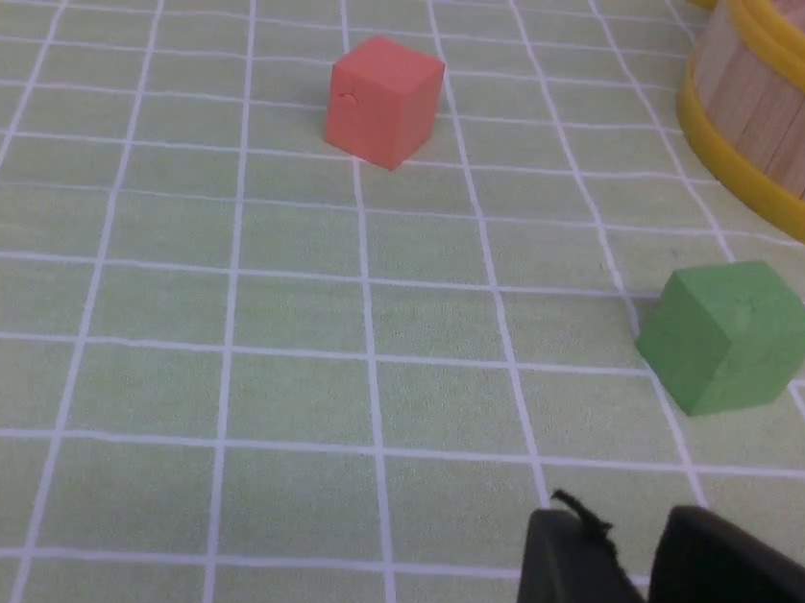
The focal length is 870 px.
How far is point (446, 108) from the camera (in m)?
0.41
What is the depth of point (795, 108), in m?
0.34
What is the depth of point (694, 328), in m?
0.27
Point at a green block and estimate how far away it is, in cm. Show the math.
Pixel: (730, 334)
Edges: (670, 277), (779, 395)
Apparent span = sqrt((779 - 670)^2 + (395 - 277)^2) = 161 px
Real span: about 5.3 cm
Distance = focal length * real span / apparent span = 870 * 5.3 / 161 = 28.6 cm
